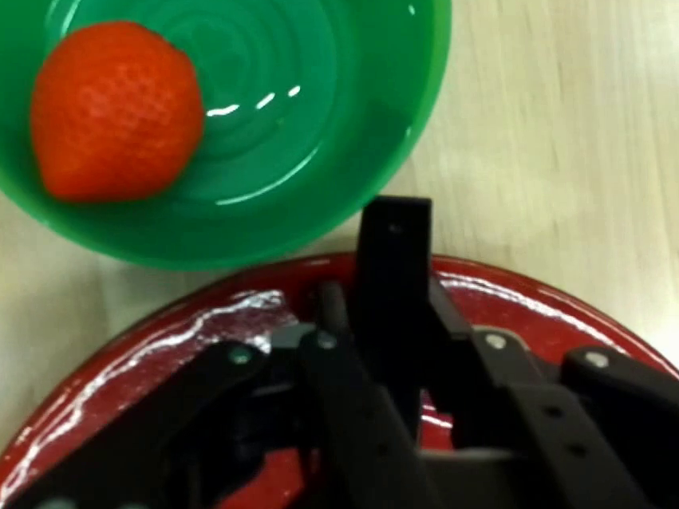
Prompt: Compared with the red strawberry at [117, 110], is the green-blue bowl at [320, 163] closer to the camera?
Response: no

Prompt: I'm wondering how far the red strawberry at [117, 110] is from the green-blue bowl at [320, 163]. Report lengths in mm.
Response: My estimate is 67 millimeters.

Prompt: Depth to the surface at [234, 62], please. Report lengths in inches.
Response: The camera is 7.1 inches from the surface at [234, 62].

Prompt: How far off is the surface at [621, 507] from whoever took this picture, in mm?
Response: The camera is 77 millimeters from the surface at [621, 507].

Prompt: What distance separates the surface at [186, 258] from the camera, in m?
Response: Maybe 0.152 meters.

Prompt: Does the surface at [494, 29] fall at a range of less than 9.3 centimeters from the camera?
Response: no

